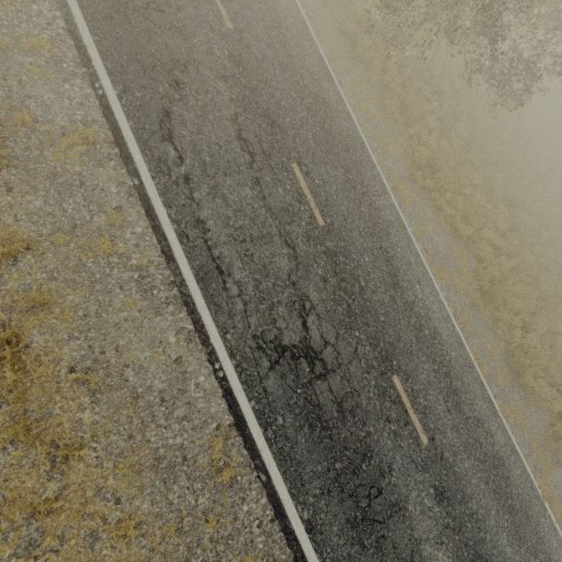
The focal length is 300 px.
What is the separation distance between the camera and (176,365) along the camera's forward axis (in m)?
5.20

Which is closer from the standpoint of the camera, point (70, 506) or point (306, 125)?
point (70, 506)

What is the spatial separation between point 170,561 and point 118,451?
5.80ft

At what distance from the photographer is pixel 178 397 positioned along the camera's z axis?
508cm

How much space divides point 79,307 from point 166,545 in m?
3.80

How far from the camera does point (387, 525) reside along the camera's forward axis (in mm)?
6120

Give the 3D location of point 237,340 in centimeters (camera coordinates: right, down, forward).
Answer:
(-83, 113, 570)

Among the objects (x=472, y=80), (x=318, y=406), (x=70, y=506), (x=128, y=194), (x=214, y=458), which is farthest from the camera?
(x=472, y=80)

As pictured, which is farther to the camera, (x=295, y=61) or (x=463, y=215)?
(x=463, y=215)

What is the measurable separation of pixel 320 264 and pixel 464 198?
904 centimetres

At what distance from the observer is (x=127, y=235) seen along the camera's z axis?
212 inches

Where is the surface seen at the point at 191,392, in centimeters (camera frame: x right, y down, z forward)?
(-155, 193, 519)

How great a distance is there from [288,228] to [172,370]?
12.7ft

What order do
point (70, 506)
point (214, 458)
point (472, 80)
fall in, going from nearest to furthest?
1. point (70, 506)
2. point (214, 458)
3. point (472, 80)

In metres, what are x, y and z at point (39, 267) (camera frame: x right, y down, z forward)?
(-3.73, -0.21, 4.62)

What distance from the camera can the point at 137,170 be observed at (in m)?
5.69

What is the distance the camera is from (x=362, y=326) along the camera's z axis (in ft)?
23.9

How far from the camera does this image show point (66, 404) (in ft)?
14.2

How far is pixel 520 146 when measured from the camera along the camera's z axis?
18.3 meters

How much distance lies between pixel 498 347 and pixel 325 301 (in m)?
7.91

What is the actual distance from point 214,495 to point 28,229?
5.20 metres

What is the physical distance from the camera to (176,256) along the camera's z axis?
220 inches

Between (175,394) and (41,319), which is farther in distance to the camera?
(175,394)
